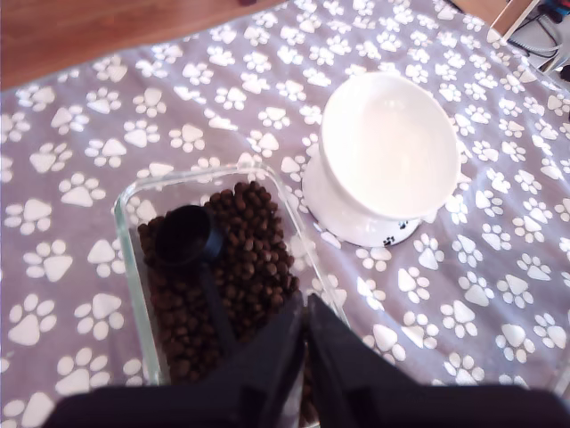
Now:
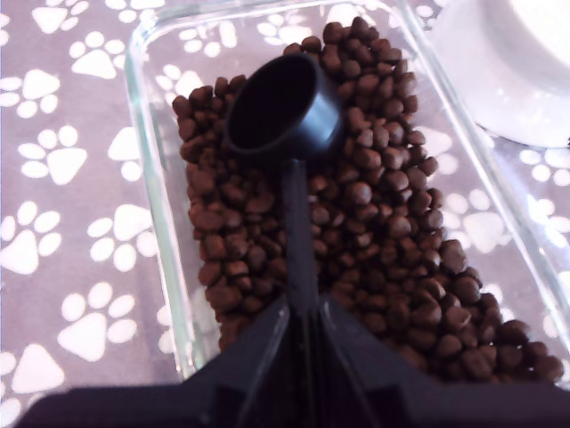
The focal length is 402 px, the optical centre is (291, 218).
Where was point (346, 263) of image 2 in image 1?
[246, 324]
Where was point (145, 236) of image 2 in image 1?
[114, 315]
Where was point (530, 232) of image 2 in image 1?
[359, 301]
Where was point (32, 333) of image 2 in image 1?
[36, 385]
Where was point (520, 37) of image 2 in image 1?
[342, 191]
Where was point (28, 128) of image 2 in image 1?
[29, 242]
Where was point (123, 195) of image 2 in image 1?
[98, 287]
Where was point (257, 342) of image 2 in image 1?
on the gripper
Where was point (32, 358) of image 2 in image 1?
[37, 401]
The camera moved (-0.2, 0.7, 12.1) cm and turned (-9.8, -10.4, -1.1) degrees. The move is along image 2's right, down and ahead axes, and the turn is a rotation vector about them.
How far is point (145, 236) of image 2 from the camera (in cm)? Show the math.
In image 1: (114, 315)
Lens distortion: small
Without the rotation = (114, 315) rotated by (9.8, 10.4, 1.1) degrees = (198, 238)
Parallax in x = 198 − 145 = 53 px
Pixels from centre = 198 − 291 = -93 px
Depth = (focal length × move right − pixels from centre × move ahead) / parallax = (402 × (-0.2) − (-93) × 12.1) / 53 = (-80.4 − (-1125.3)) / 53 = 1044.9 / 53 = 19.7 cm
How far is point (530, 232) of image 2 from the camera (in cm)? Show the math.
In image 1: (359, 301)
Lens distortion: small
Without the rotation = (359, 301) rotated by (9.8, 10.4, 1.1) degrees = (434, 235)
Parallax in x = 434 − 530 = -96 px
Pixels from centre = 434 − 291 = 143 px
Depth = (focal length × move right − pixels from centre × move ahead) / parallax = (402 × (-0.2) − 143 × 12.1) / (-96) = (-80.4 − 1730.3) / (-96) = -1810.7 / (-96) = 18.9 cm
